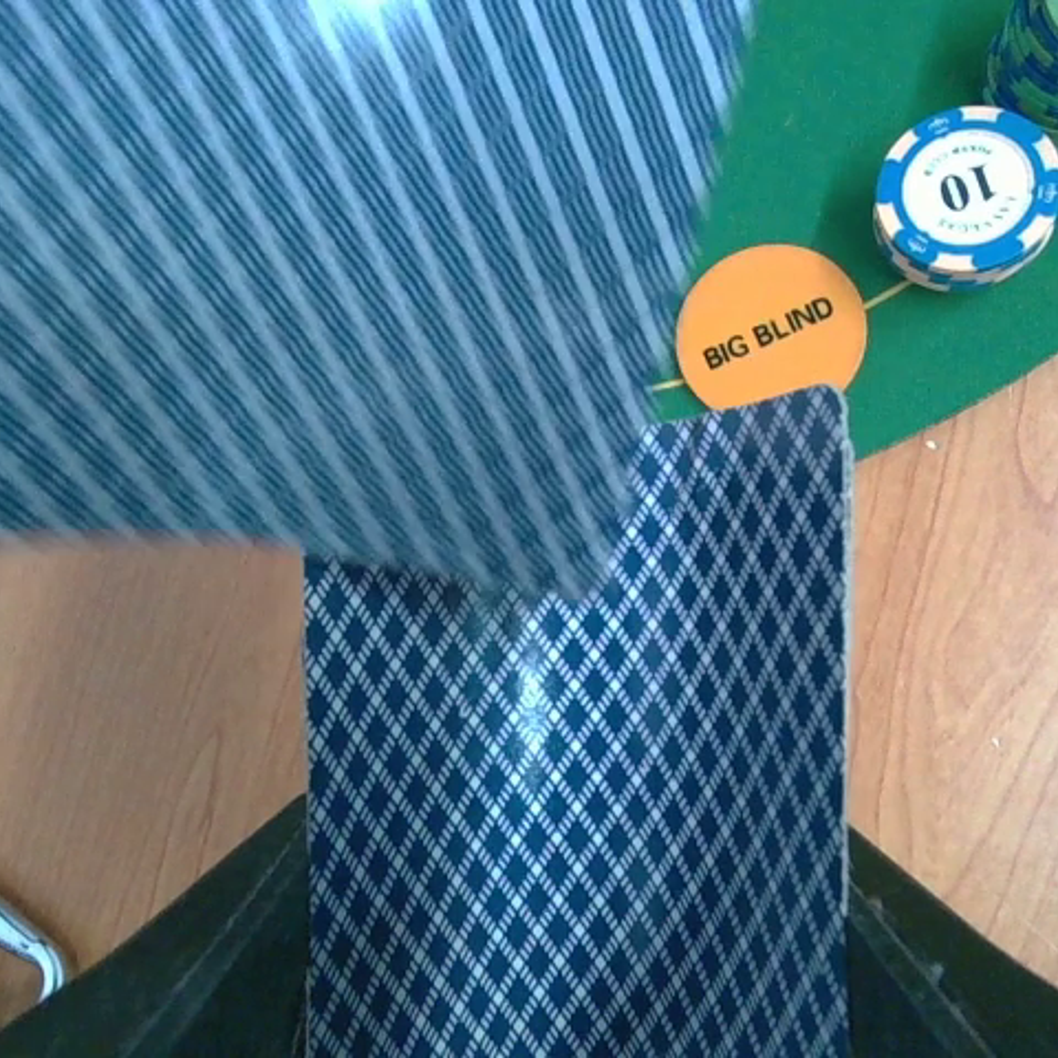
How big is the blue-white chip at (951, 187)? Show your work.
Physical size ~ 3.9 cm
Endpoints: (883, 170), (1056, 214)
Apparent size = sqrt((1056 - 883)**2 + (214 - 170)**2) = 179 px
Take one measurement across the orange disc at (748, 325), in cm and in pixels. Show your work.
Physical size ~ 4.8 cm
Endpoints: (676, 339), (863, 304)
Apparent size = sqrt((863 - 676)**2 + (339 - 304)**2) = 190 px
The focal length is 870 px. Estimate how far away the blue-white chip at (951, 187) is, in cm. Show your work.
Depth = focal length * physical size / apparent size = 870 * 3.9 / 179 = 19.0 cm
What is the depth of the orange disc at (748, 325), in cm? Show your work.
Depth = focal length * physical size / apparent size = 870 * 4.8 / 190 = 22.0 cm
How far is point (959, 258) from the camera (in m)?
0.196
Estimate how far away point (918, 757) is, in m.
0.210
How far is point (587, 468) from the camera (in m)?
0.074
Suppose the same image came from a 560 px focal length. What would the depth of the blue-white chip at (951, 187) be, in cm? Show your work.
Depth = focal length * physical size / apparent size = 560 * 3.9 / 179 = 12.2 cm
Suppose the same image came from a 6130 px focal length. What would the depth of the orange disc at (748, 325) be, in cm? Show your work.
Depth = focal length * physical size / apparent size = 6130 * 4.8 / 190 = 154.9 cm
